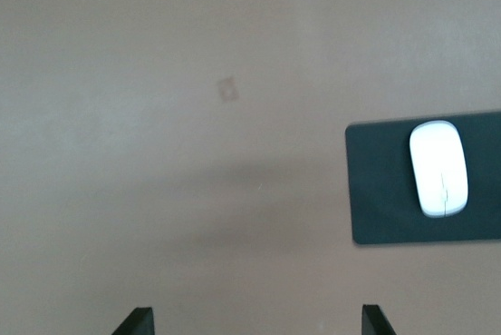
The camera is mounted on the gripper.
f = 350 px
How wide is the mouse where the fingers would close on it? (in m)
approximately 0.060 m
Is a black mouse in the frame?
no
